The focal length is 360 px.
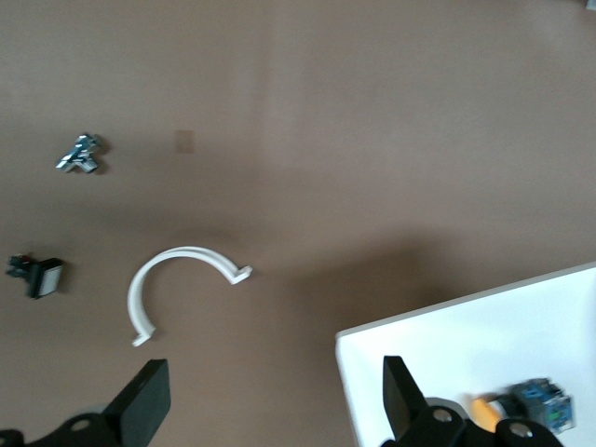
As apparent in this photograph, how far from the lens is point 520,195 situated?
0.506m

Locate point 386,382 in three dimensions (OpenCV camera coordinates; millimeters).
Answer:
(34, 62, 144)

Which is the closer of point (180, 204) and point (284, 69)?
point (284, 69)

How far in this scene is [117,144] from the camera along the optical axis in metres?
0.463

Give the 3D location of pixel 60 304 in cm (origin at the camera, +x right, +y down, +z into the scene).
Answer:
(-34.3, 10.9, 51.1)

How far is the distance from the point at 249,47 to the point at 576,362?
0.505 metres

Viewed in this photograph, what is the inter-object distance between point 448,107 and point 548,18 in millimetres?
160

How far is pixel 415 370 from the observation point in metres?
0.331

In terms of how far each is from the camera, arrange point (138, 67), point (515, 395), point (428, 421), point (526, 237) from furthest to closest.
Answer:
point (526, 237), point (138, 67), point (515, 395), point (428, 421)

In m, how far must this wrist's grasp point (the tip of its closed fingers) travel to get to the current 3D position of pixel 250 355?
0.410

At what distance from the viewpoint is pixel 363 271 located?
20.58 inches

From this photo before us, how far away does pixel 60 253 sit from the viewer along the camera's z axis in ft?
1.619

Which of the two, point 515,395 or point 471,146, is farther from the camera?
point 471,146

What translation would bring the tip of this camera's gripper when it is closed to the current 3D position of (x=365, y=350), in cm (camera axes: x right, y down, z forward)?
(6.8, 4.7, 15.5)

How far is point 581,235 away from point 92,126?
695 mm

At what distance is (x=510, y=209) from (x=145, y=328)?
0.546 meters

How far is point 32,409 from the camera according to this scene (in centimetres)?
55.0

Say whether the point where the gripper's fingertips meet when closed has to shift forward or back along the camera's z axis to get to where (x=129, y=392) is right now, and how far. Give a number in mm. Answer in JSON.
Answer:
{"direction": "back", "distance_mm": 42}

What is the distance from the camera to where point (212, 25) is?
43.5cm

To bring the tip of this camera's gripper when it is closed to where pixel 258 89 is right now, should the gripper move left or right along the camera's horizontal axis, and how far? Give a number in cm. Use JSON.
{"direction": "left", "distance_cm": 4.3}

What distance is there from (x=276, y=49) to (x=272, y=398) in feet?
1.656

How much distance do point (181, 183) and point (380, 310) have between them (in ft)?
1.108

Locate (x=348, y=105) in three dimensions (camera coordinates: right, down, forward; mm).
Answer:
(62, -157, 466)

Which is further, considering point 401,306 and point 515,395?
point 401,306

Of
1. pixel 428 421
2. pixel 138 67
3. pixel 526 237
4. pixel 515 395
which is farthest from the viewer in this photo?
pixel 526 237

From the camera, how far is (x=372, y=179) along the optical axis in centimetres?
49.0

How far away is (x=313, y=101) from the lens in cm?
46.2
